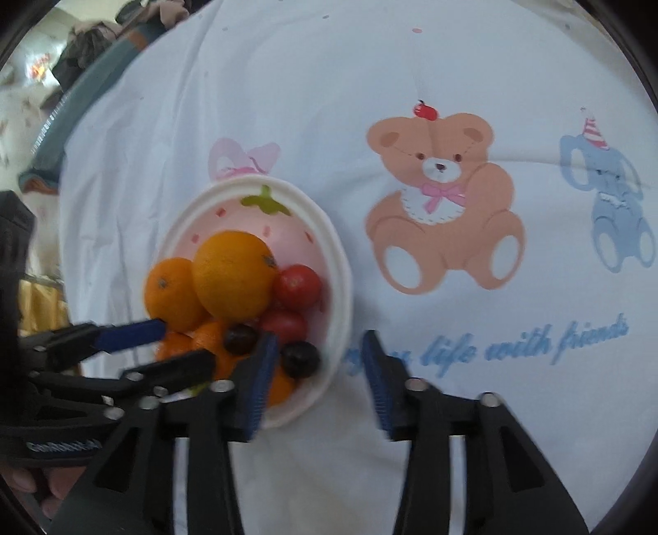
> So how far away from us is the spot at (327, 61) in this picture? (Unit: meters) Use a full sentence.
Relative to the camera, the spot at (327, 61) sits at a depth of 0.189 m.
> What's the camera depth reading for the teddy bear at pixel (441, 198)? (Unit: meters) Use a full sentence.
Judging by eye, the teddy bear at pixel (441, 198) is 0.142 m from the camera.
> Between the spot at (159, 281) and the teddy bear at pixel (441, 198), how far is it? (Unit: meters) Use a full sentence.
The teddy bear at pixel (441, 198) and the spot at (159, 281) are 0.210 m apart.
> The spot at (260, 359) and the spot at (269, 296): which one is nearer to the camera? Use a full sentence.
The spot at (260, 359) and the spot at (269, 296) differ in depth, and the closer of them is the spot at (260, 359).
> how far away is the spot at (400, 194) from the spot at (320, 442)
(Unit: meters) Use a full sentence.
distance from the spot at (320, 442) to the spot at (400, 194) is roughly 0.177 m
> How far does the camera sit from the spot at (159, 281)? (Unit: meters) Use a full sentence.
The z-distance from the camera to the spot at (159, 281) is 0.169 m.
